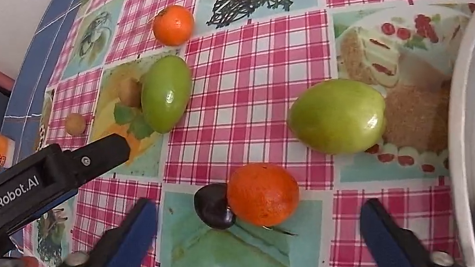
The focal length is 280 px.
If something were placed exactly halfway between the green mango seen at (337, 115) and the tangerine seen at (172, 26), would it appear to the left of the green mango?
[1] no [2] yes
[2] yes
If you read the image row by row starting at the bottom edge, which of the green mango or the orange seen at (261, 191) comes up first?
[1] the orange [2] the green mango
[1] the orange
Sweeping your eyes across the image from right to left, which do you reach first, the green mango or the orange seen at (261, 191)?
[1] the orange [2] the green mango
[2] the green mango
At a constant speed, which of the green mango or the tangerine seen at (172, 26) would the camera reach sooner if heading straight for it?
[1] the tangerine [2] the green mango
[2] the green mango
Suppose the tangerine seen at (172, 26) stays put and the orange seen at (261, 191) gets nudged away from it. Seen from the camera, does the orange seen at (261, 191) slide left or right?
[1] right [2] left
[1] right
If the only one of the tangerine seen at (172, 26) and the green mango left unmoved is the one nearest the lens, is the green mango left unmoved?
[1] yes [2] no
[1] yes
